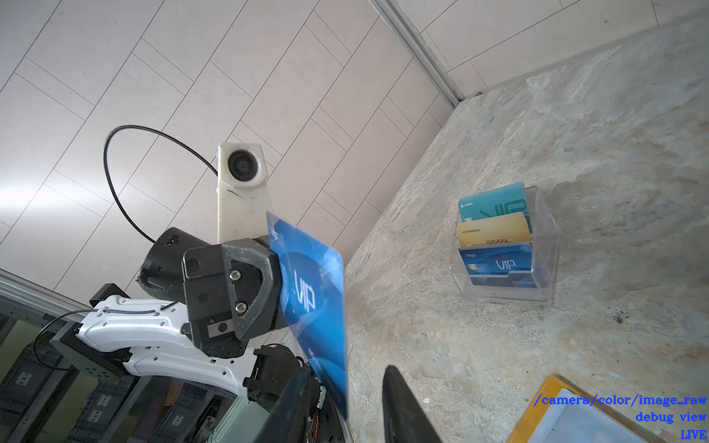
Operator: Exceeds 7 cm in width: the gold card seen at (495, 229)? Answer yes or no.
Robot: no
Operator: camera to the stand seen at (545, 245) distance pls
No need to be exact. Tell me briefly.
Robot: Close to 28 cm.
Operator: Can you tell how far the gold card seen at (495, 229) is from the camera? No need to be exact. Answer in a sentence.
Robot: The depth is 32 cm.
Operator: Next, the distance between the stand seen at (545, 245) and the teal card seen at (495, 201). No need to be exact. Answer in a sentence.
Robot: I get 8 cm.
